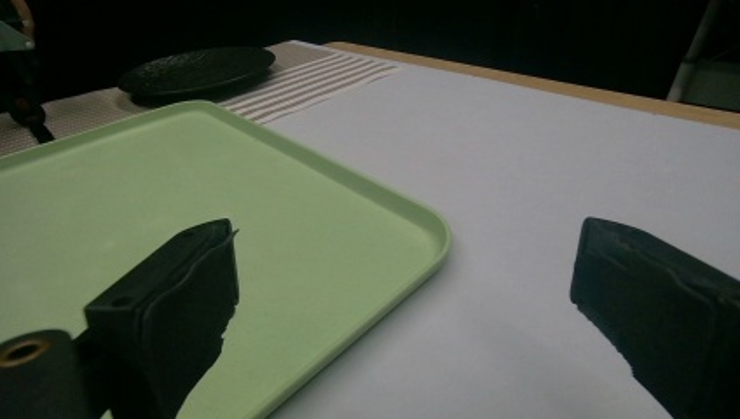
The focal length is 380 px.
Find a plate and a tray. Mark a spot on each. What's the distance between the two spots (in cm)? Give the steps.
Plate: pixel (194, 74), depth ~ 53.4 cm
Tray: pixel (341, 243), depth ~ 23.4 cm
Offset in the image plane ~ 31.3 cm
Depth offset = 53.4 - 23.4 = 30.0 cm
Straight-line distance = sqrt(offset in the image plane**2 + depth offset**2) = sqrt(31.3**2 + 30.0**2) = 43.4 cm
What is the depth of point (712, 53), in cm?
123.0
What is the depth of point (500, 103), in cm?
40.4
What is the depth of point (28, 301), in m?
0.211
